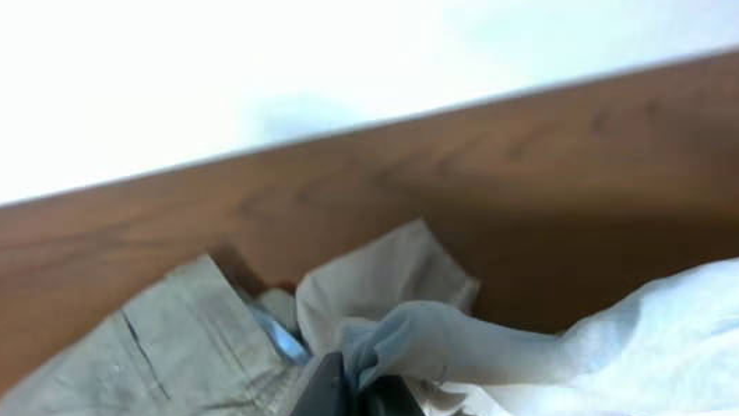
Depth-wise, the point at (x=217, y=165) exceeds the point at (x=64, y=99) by 142 millimetres.
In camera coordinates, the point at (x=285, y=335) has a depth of 480 millimetres.
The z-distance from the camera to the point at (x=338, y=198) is 638 millimetres.
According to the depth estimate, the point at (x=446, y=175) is 648 millimetres from the camera.
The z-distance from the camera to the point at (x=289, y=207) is 636 millimetres.
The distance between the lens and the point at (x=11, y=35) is 456 millimetres.
